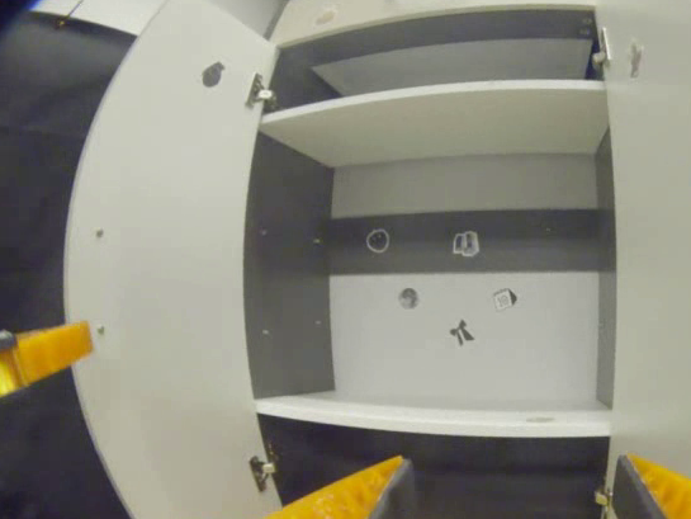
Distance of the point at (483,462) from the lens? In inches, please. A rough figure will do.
Around 24 inches.
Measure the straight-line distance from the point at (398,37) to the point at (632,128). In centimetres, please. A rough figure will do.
Around 41 centimetres.
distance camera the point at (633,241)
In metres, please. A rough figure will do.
Around 0.31 metres.
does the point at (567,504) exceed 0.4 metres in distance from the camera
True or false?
True.
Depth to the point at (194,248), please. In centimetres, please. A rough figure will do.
Around 50 centimetres.
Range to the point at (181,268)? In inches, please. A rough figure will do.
Around 19 inches.
